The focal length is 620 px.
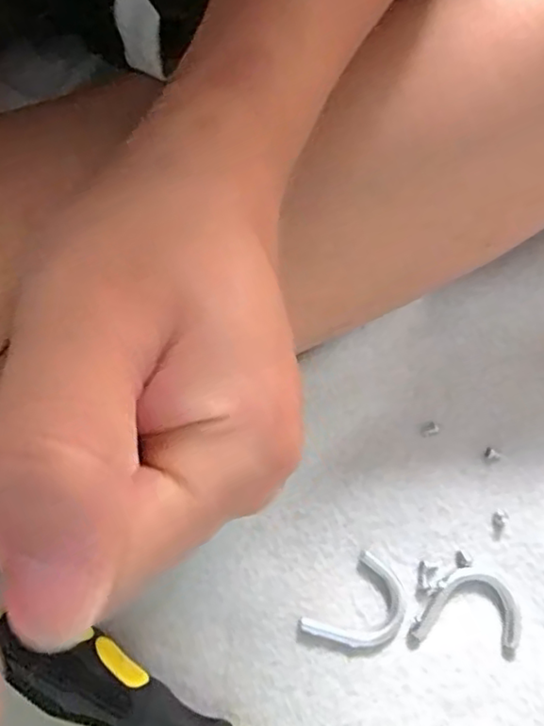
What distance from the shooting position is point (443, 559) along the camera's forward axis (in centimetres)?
28.0

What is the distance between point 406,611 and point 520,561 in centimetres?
5.4

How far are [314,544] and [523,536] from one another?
0.091 m

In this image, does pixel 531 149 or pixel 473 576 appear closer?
pixel 531 149

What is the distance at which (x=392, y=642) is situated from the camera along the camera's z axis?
0.886 feet

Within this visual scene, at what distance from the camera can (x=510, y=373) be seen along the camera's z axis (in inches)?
11.87

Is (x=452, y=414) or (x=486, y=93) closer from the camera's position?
(x=486, y=93)

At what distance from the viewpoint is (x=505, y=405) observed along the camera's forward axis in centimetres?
29.8

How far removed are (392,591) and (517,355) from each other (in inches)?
4.90

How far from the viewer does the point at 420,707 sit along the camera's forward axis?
0.263m

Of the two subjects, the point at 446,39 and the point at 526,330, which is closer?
the point at 446,39

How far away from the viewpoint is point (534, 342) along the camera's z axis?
1.007 feet

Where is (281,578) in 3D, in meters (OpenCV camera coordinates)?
(0.004, 0.095, 0.276)

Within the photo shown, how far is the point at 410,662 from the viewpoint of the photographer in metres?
0.268

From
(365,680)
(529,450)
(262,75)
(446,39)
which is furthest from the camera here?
(529,450)

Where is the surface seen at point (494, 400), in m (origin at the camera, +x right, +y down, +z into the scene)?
(0.103, 0.017, 0.297)

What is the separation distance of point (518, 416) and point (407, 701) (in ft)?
0.438

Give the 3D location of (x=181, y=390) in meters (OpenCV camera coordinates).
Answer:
(-0.016, 0.005, 0.108)

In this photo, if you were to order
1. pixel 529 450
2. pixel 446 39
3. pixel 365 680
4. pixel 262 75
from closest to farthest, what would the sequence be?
1. pixel 262 75
2. pixel 446 39
3. pixel 365 680
4. pixel 529 450

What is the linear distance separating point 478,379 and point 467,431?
2.5 centimetres

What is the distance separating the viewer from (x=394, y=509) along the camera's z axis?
28.5 centimetres

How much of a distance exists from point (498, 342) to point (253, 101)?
198 mm

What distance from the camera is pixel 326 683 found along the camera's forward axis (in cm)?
26.3
